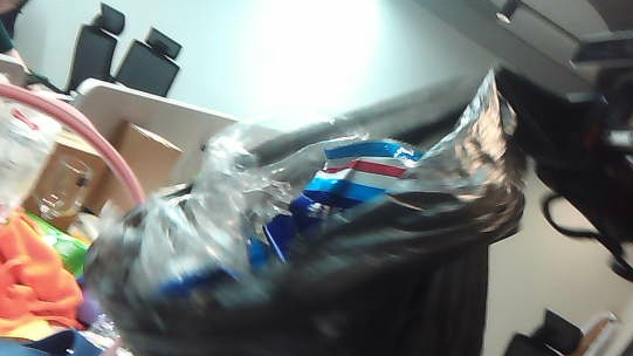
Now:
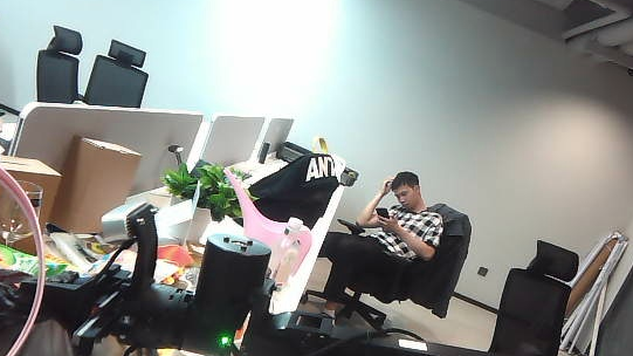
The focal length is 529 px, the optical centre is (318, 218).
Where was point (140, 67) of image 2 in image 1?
[173, 59]
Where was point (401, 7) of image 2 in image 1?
[440, 52]
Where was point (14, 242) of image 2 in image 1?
[53, 219]
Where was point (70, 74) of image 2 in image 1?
[106, 54]
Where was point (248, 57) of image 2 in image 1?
[282, 71]
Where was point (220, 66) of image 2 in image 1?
[252, 74]
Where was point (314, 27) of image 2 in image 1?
[351, 54]
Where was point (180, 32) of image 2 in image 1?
[220, 33]
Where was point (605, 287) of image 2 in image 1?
out of view
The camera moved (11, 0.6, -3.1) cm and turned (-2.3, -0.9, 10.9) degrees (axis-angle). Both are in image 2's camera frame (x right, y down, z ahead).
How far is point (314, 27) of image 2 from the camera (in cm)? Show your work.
Same point in image 1: (351, 54)
Lens distortion: small
Corrected for the turn = (351, 54) rotated by (2.3, 0.9, -10.9) degrees = (326, 26)
Shift in x = 326 − 314 = 12 px
Pixels from centre = 326 − 318 = 8 px
Depth = (focal length × move right − pixels from centre × move ahead) / shift = (529 × 11 − 8 × (-3.1)) / 12 = (5819 − (-24.8)) / 12 = 5843.8 / 12 = 487.0 cm
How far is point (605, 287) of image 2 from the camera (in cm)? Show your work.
Same point in image 1: out of view, so can't triangulate
Depth by eye ≈ 506.8 cm
